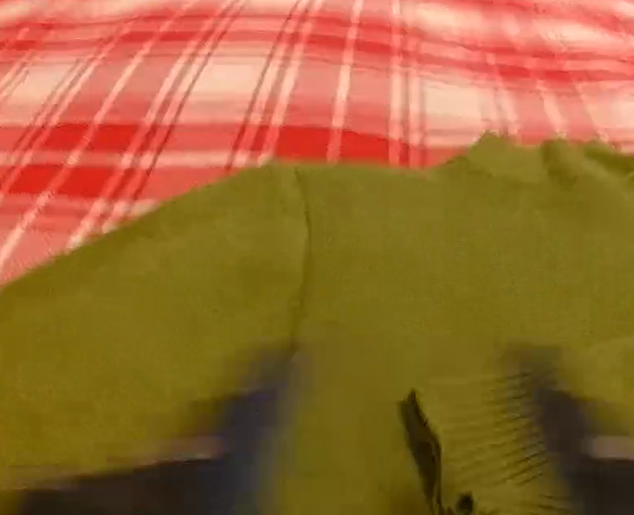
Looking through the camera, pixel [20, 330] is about 188 mm away.
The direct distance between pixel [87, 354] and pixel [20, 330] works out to 38 mm.
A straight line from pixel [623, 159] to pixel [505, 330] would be 176 mm long.
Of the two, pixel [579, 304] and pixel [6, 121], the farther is pixel [6, 121].
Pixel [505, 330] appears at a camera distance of 200 mm.
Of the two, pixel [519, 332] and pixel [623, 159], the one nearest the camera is pixel [519, 332].
